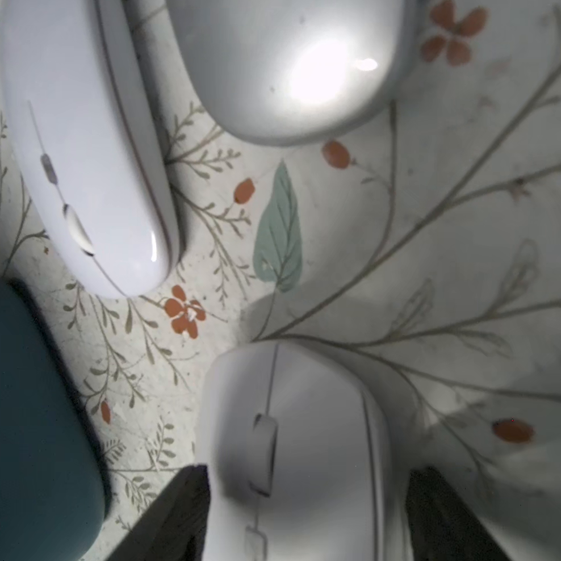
Query: The grey mouse seen at (292, 12) — how far ahead of the fingertips along the approach axis? Tell me briefly.
Result: The grey mouse seen at (292, 12): 2.1 centimeters.
Query: How far left/right must the TCP travel to sit in line with the white mouse seen at (84, 137)? Tell me briefly.
Result: Looks like 6.5 centimeters to the left.
Query: Please estimate how far the white mouse seen at (84, 137) lies ahead of the gripper tips along its pointing axis. Tell me briefly.
Result: Around 4.9 centimeters to go.
